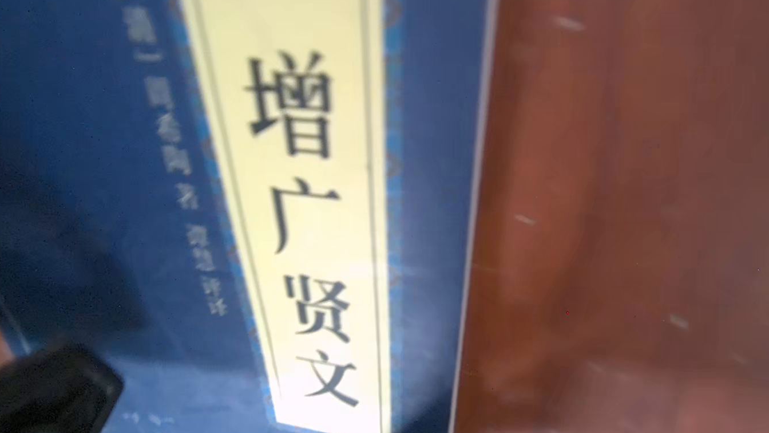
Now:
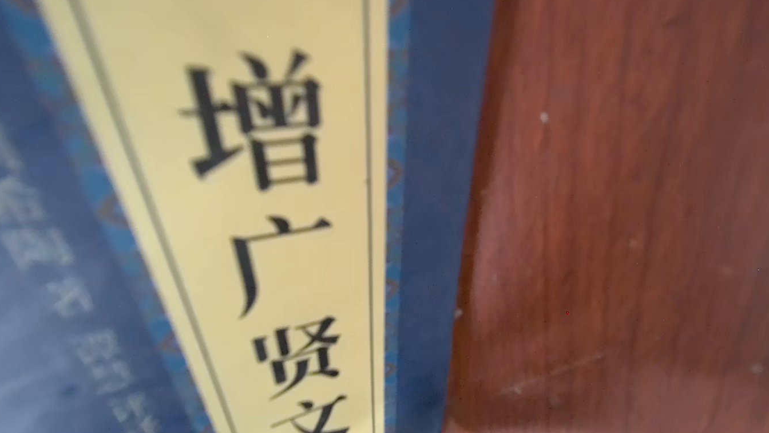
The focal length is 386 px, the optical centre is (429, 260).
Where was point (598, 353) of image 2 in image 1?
out of view
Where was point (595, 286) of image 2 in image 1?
out of view
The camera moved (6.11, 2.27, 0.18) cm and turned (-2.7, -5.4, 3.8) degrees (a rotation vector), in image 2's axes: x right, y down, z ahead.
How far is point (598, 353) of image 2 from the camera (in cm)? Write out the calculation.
Match in image 1: out of view, so can't triangulate
Depth by eye ≈ 7.5 cm
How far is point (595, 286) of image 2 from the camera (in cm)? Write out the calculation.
Match in image 1: out of view, so can't triangulate
Depth by eye ≈ 6.8 cm
